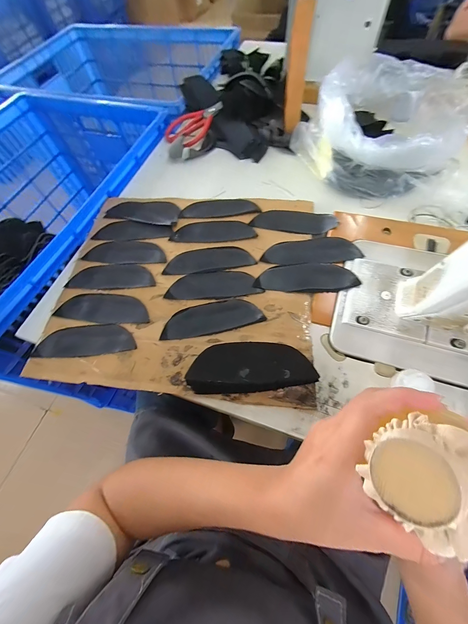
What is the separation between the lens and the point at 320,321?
36.0cm

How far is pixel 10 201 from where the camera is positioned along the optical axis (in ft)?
2.456

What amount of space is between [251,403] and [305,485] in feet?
0.482

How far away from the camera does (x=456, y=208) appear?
0.424m

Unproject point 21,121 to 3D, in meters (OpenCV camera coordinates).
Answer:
(-0.601, -0.539, 0.725)

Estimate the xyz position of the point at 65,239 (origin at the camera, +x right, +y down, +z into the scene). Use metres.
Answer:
(-0.292, -0.126, 0.444)

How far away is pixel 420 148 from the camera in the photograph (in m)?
0.396

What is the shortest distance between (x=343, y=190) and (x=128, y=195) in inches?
16.51

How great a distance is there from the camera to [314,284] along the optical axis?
1.236 feet

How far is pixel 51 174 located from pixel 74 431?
106.6 centimetres

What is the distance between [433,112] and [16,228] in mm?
869

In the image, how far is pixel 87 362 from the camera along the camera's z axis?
35.3 centimetres

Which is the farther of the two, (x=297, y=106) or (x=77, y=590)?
(x=297, y=106)

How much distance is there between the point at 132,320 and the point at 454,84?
0.652m

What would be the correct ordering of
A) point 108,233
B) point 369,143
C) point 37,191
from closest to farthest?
point 369,143, point 108,233, point 37,191

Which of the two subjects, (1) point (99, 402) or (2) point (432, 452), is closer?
(2) point (432, 452)

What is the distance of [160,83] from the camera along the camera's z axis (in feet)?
3.352

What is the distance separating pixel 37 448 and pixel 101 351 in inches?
42.72

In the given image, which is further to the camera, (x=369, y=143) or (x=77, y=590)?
(x=369, y=143)

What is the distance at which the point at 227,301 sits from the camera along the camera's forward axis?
0.381m

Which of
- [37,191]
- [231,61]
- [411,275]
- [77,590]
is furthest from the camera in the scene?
[37,191]

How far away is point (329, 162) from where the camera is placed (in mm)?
473

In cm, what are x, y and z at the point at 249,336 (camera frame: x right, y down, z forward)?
(2.2, 3.4, 35.6)
